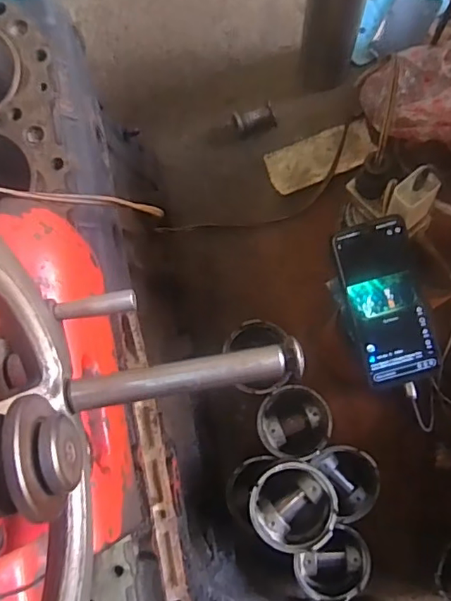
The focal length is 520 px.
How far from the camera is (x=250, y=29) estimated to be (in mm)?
862

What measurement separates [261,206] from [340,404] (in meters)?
0.316

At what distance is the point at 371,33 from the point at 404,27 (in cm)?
5.0

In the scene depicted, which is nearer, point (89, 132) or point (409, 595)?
point (89, 132)

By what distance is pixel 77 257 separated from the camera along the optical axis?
398 millimetres

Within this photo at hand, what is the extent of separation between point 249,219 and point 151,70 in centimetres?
28.2

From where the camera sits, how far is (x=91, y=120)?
54.1 cm

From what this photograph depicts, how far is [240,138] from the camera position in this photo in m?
0.805

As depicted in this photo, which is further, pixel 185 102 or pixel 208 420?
pixel 185 102

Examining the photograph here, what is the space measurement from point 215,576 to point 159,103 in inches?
27.06

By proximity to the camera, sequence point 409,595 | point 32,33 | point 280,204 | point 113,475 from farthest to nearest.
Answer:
point 280,204 → point 409,595 → point 32,33 → point 113,475

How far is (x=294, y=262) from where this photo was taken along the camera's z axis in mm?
773

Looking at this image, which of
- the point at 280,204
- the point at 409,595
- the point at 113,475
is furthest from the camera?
the point at 280,204

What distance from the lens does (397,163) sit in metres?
0.730

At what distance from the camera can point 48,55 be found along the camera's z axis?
511 millimetres

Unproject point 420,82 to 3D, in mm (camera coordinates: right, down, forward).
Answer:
(263, -289, 712)

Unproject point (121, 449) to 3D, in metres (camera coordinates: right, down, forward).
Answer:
(-0.080, 0.116, 0.398)

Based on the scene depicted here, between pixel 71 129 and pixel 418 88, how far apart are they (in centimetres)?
46.7

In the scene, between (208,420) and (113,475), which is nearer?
(113,475)

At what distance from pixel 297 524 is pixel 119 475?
0.972 feet

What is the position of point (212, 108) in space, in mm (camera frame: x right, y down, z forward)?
(-17, -293, 843)

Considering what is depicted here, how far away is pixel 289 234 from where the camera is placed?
2.627 ft

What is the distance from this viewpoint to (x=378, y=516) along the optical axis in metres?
0.684
